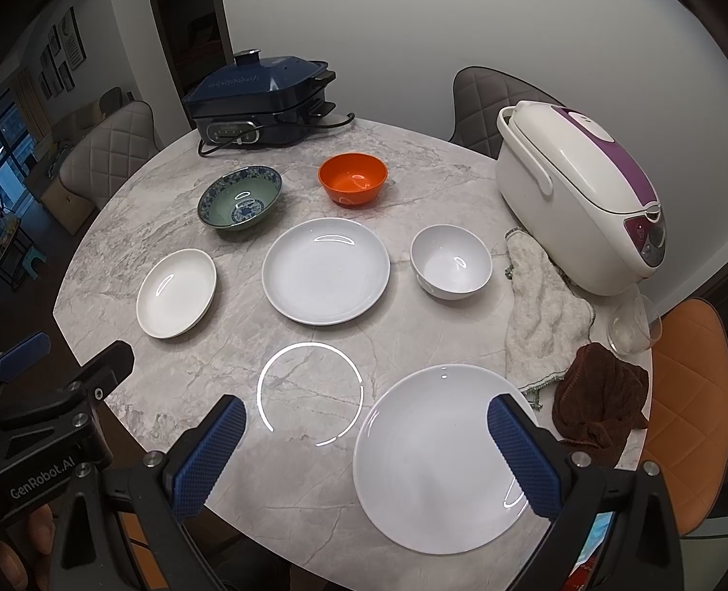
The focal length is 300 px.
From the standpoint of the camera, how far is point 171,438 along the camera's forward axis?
291 mm

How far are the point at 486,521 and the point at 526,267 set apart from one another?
342mm

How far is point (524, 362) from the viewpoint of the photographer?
317mm

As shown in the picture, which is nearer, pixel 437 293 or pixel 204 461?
pixel 204 461

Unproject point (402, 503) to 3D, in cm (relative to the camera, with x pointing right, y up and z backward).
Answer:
(4.2, -22.9, -26.3)

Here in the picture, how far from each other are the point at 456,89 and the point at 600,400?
0.892 metres

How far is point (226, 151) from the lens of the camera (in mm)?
585

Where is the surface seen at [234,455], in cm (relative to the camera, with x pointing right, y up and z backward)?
(-15.5, -18.7, -28.6)

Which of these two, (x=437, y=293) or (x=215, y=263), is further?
(x=215, y=263)

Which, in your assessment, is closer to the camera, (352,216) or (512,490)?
(512,490)

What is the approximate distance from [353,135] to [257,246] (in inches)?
14.01

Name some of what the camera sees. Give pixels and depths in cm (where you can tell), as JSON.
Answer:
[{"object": "white-purple rice cooker", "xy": [580, 196], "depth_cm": 28.0}, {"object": "large white plate", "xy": [442, 457], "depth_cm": 28.8}, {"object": "brown cloth", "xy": [600, 400], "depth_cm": 27.2}, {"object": "tipped glass", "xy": [636, 328]}, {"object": "white cloth", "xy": [540, 311], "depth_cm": 34.3}]

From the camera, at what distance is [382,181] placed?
0.433 m

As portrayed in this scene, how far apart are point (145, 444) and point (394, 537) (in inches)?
13.58

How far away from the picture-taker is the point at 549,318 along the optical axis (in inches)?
13.47

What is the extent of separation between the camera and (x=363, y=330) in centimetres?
36.7

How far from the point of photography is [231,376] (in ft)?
1.100

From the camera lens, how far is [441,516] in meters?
0.253
